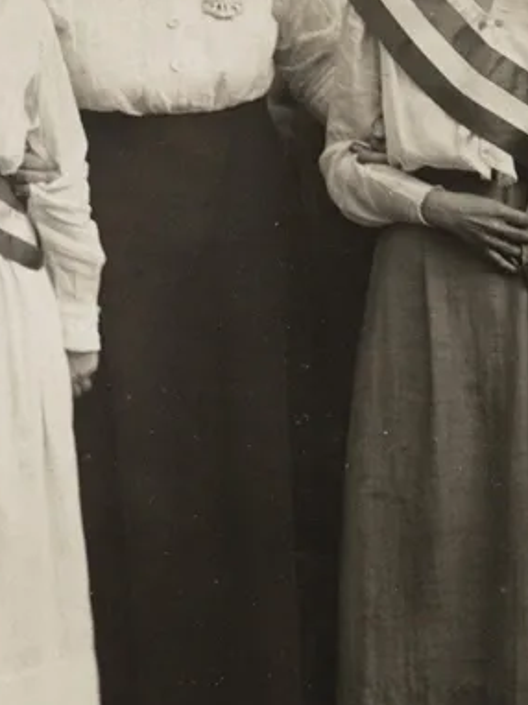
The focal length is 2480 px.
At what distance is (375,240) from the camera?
5.61m

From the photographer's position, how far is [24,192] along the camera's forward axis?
17.5 feet

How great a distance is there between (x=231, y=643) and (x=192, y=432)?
0.48 m

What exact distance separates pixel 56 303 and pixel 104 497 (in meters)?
0.48

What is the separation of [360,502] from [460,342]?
0.41 meters

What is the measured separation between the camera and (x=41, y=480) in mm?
5268

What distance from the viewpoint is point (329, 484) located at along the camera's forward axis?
5.74m

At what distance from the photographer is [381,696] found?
5.32 m

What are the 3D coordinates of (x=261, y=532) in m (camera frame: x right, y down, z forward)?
(-0.01, 0.40, 5.51)

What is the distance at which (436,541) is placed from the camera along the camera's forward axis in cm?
530

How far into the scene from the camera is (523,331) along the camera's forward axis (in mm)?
5255

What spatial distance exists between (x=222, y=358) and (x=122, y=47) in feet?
2.37

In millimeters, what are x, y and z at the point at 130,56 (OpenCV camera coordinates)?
(-292, -647, 5400)

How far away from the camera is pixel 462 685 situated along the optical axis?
5316mm

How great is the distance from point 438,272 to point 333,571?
2.58ft

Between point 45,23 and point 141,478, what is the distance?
103 cm

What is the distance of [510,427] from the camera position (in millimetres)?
5259

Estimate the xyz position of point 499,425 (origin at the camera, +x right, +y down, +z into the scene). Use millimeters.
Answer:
(498, 154, 5289)
